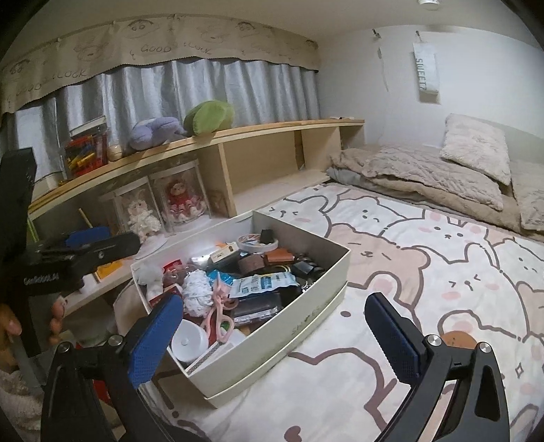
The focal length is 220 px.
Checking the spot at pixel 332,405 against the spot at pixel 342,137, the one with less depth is the spot at pixel 332,405.
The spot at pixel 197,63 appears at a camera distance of 72.8 cm.
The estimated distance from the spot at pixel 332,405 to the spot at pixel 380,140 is 136.9 cm.
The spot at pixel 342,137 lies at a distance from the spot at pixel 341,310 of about 125.2 cm.
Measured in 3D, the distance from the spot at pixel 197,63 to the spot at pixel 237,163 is 52.2 cm.
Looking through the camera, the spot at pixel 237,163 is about 95.5 cm away.
